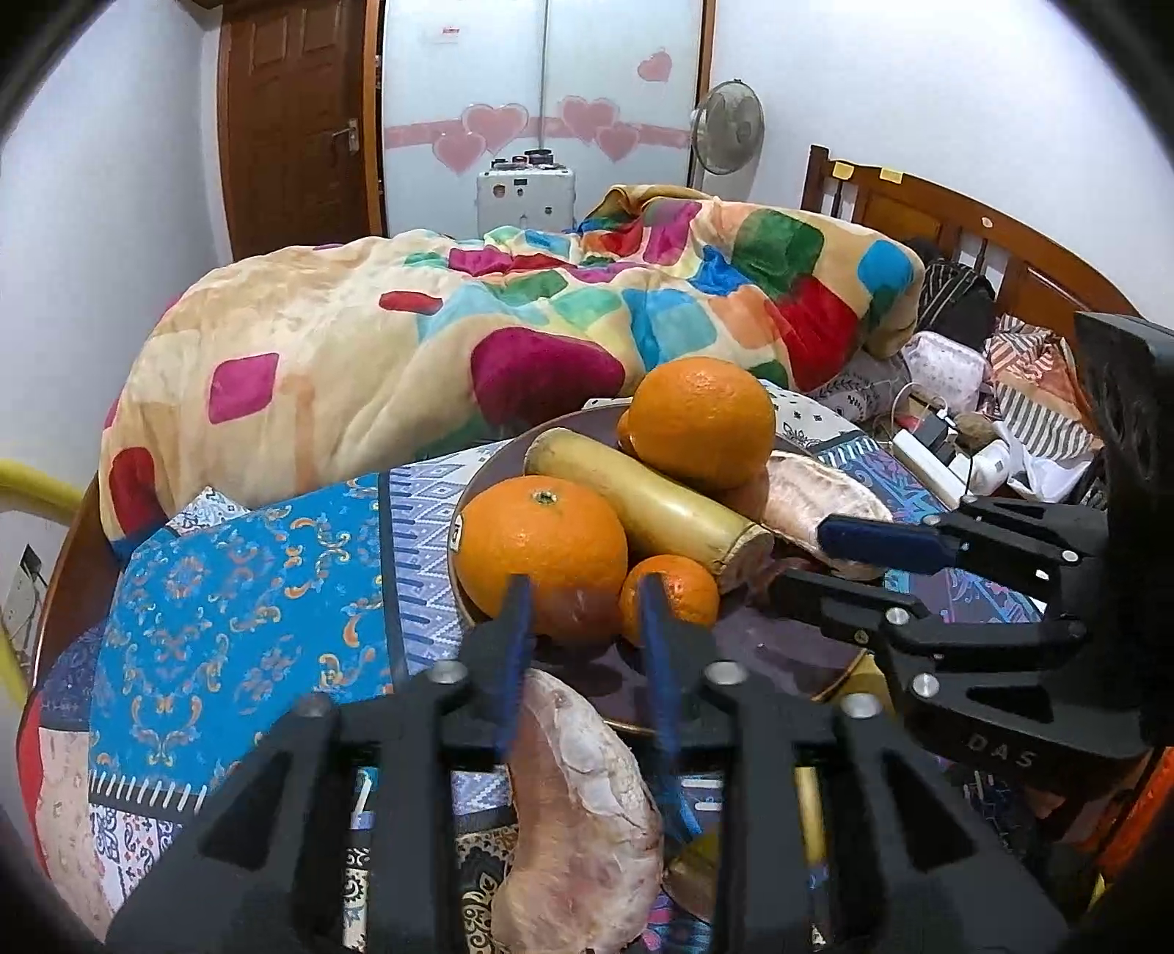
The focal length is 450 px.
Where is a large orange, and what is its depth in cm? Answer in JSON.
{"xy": [552, 531], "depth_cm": 14.5}
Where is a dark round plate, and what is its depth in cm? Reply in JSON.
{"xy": [800, 660], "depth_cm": 14.6}
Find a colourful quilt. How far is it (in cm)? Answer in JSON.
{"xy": [295, 372], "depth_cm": 38.4}
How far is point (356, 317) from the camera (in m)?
0.443
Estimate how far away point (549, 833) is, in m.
0.094
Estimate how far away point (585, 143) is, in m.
1.602
